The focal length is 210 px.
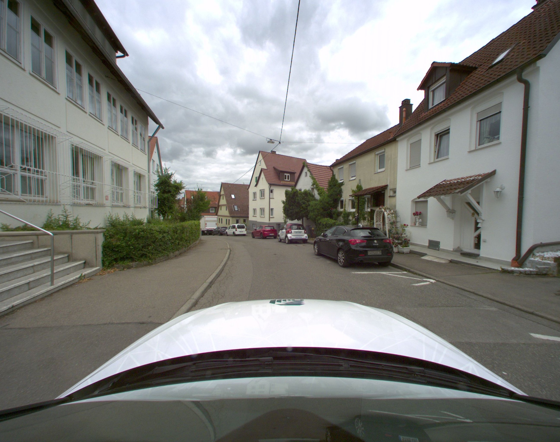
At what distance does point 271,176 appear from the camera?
32.2 m

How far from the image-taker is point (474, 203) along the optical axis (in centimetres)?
716

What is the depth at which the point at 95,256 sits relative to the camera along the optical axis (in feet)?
17.6

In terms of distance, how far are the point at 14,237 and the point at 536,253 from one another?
43.3 feet

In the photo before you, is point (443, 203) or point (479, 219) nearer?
point (479, 219)

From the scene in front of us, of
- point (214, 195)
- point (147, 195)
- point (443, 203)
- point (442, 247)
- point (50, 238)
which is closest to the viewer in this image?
point (50, 238)

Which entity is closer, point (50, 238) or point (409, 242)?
point (50, 238)

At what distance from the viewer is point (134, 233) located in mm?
6184

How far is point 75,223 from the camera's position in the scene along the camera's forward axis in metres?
7.15

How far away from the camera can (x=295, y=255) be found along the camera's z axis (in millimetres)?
9552

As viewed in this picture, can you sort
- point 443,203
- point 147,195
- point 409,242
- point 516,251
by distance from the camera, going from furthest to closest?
point 147,195, point 409,242, point 443,203, point 516,251

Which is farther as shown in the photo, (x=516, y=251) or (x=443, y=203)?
(x=443, y=203)

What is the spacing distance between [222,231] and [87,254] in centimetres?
2983

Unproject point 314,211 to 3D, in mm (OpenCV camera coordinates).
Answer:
(2686, -692, 18237)

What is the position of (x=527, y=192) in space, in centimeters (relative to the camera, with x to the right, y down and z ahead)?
(705, -77, 607)

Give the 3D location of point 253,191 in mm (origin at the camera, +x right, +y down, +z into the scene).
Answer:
(-5265, -4954, 36941)

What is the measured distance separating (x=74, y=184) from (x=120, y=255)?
8.56ft

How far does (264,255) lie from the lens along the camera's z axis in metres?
9.70

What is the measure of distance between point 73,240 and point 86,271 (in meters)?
0.89

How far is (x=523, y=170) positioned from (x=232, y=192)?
4156 centimetres

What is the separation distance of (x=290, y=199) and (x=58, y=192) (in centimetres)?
1675

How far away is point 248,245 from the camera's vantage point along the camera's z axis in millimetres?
14904

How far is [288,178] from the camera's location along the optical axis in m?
36.8
